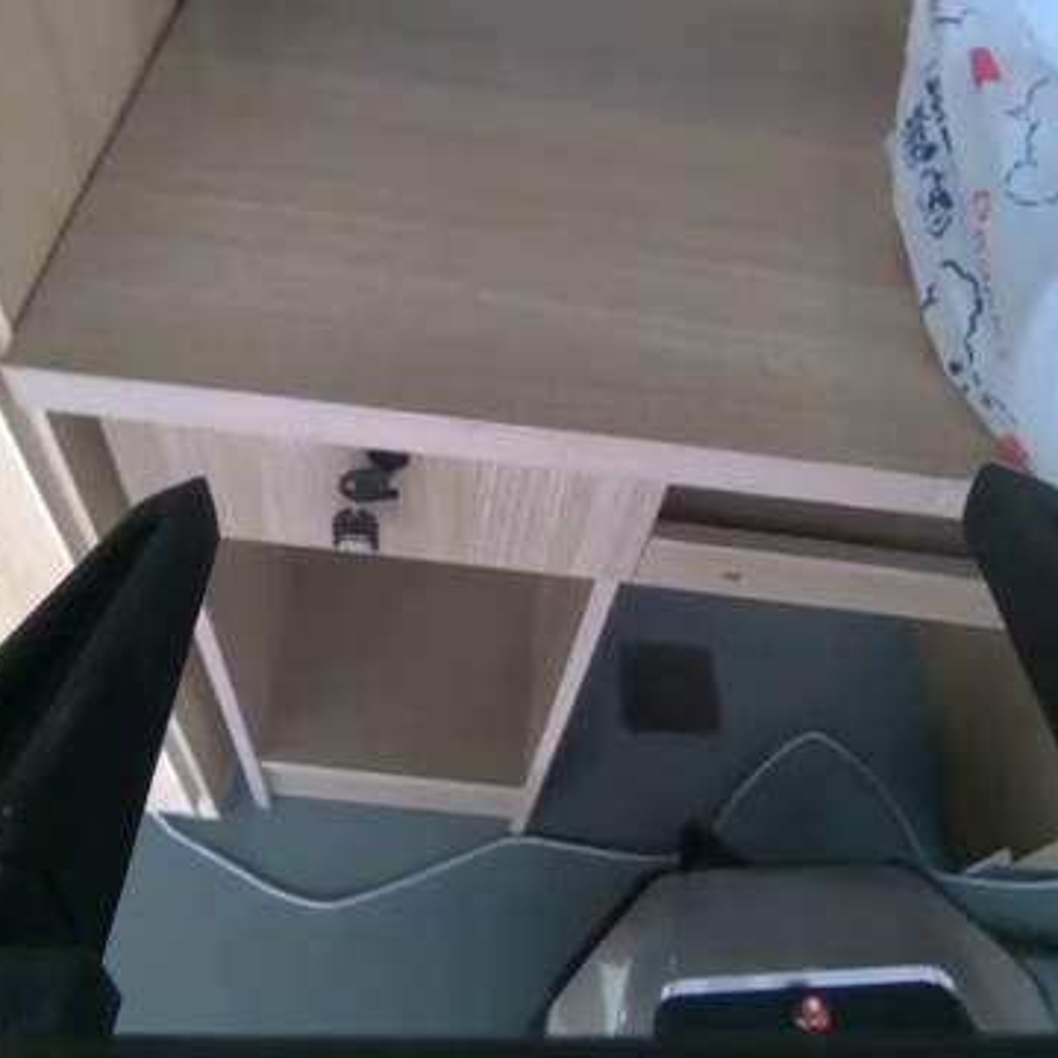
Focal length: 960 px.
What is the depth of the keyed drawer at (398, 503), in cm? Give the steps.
True span ≈ 29.1 cm
Opposite edges: (122, 473), (645, 531)
Apparent span = √((645 - 122)² + (531 - 473)²) = 526 px
Distance = focal length × true span / apparent span = 960 × 29.1 / 526 = 53.1 cm
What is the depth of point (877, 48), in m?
0.669
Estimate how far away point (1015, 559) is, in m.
0.119
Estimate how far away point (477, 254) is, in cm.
50.7
